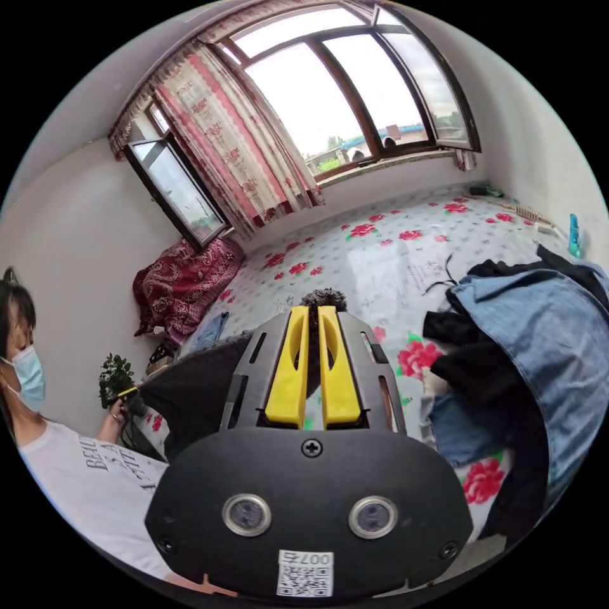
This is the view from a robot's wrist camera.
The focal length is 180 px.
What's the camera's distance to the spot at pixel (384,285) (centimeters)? Approximately 75.3 cm.
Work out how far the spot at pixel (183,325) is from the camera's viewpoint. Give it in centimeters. Approximately 126.9 cm.
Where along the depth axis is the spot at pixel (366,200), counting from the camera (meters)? Approximately 1.373 m.
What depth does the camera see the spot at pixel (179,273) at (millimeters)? Approximately 1335 mm.
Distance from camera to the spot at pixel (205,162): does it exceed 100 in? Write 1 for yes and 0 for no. 0
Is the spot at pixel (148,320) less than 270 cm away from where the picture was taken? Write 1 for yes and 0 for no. 1
